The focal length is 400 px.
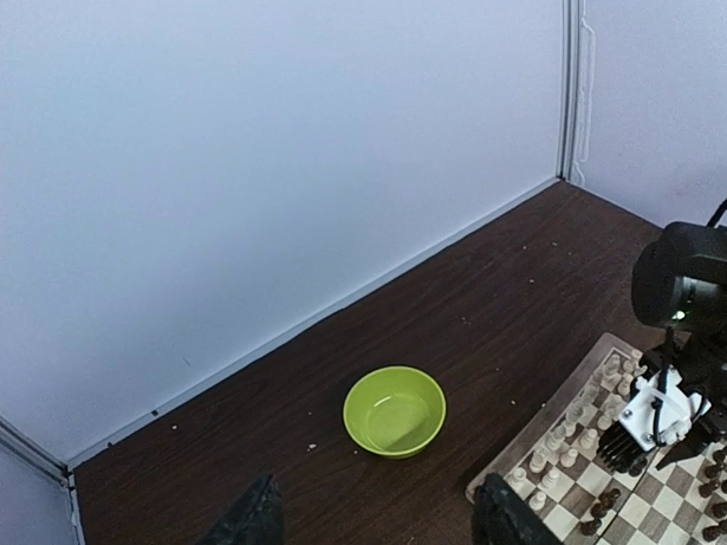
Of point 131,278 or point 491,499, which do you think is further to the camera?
point 131,278

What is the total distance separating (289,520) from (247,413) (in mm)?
165

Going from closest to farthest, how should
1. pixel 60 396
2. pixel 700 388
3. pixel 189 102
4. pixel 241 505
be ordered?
pixel 241 505 → pixel 700 388 → pixel 189 102 → pixel 60 396

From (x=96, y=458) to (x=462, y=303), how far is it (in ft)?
2.016

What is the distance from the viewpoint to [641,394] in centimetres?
23.9

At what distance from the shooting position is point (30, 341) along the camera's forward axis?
1.264 feet

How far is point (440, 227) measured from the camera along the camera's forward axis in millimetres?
713

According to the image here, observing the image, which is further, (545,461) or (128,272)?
(128,272)

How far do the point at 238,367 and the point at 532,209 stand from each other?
2.019 feet

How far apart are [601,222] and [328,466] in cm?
65.2

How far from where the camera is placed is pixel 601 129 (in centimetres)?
73.0

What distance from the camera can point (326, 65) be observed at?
0.462 meters

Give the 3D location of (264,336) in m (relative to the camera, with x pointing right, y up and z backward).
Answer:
(-0.154, -0.098, -0.600)

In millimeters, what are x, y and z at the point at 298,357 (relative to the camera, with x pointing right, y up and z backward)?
(-94, -122, -561)

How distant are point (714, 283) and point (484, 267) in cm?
45.9

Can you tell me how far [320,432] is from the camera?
0.463 metres

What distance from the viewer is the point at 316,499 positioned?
395mm

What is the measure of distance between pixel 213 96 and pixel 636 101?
0.762 m

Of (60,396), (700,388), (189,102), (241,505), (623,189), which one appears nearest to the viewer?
(241,505)

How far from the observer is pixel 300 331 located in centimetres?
60.2

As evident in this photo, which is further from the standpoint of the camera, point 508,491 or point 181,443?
point 181,443

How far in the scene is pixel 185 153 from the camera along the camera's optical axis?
0.419 meters

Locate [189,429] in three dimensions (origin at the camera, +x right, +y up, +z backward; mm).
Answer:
(-244, -217, -491)
